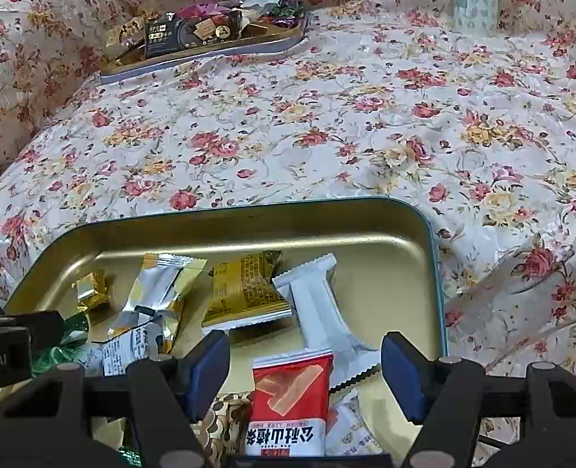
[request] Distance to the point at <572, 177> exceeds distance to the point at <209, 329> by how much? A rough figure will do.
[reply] 0.04 meters
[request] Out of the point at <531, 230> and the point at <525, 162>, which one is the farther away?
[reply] the point at <525, 162>
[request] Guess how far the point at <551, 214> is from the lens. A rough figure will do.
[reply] 0.26 meters
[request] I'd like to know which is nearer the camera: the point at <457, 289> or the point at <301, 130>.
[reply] the point at <457, 289>
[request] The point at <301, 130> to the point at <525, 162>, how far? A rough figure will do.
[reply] 0.20 meters
